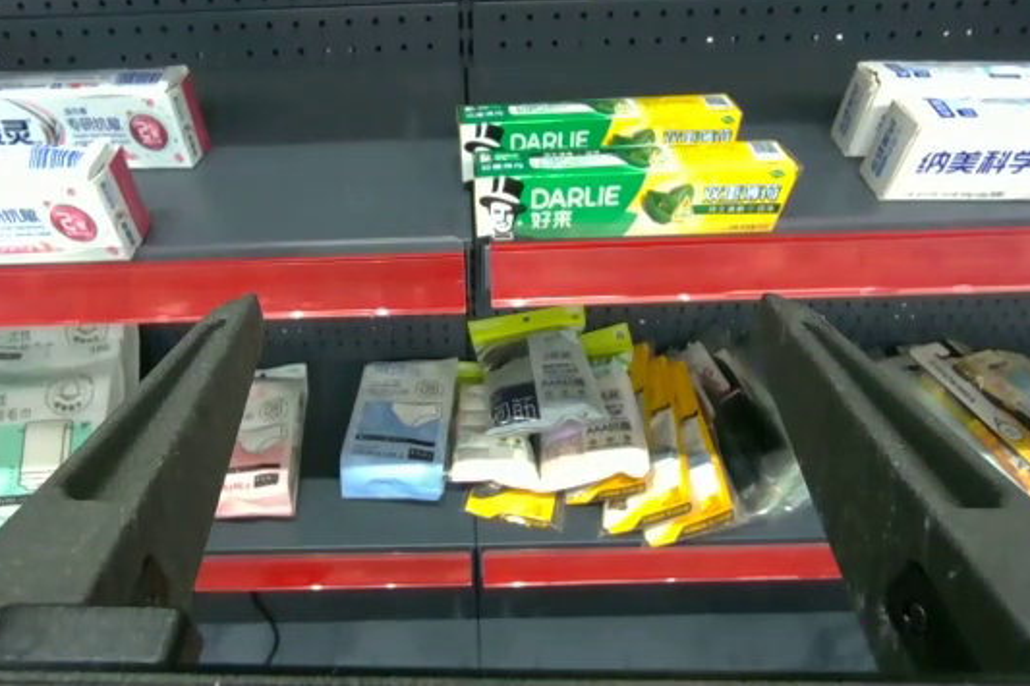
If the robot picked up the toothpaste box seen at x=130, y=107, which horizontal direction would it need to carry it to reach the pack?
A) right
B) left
A
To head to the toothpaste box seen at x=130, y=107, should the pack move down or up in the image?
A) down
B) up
B
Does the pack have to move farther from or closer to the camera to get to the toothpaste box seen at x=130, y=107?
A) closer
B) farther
A
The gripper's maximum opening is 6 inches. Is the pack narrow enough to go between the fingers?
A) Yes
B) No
A
